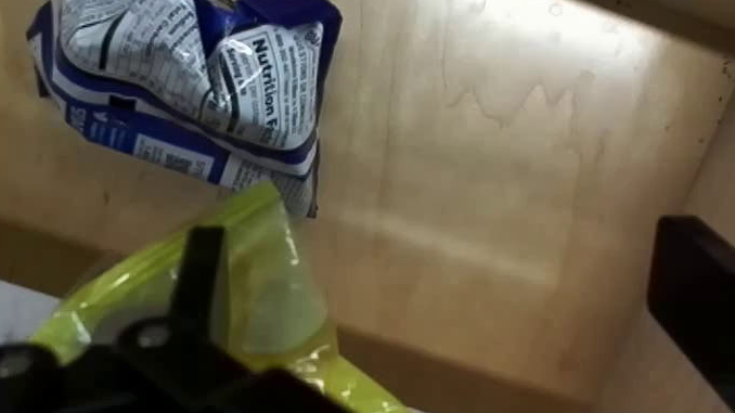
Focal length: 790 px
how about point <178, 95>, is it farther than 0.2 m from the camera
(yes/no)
yes
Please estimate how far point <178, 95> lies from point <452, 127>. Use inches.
5.3 in
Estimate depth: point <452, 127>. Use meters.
0.343 m
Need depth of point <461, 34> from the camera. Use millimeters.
333 mm
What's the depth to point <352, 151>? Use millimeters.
340 mm
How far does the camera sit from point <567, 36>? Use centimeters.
33.9 cm
